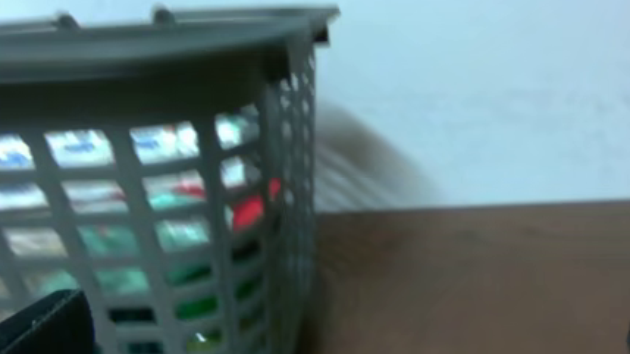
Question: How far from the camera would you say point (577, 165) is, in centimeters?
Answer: roughly 60.0cm

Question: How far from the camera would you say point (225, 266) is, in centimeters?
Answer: roughly 25.0cm

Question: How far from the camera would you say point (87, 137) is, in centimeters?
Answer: roughly 21.7cm

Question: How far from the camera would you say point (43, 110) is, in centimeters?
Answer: roughly 20.2cm

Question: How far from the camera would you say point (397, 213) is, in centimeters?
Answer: roughly 64.5cm

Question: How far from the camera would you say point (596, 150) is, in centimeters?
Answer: roughly 58.9cm

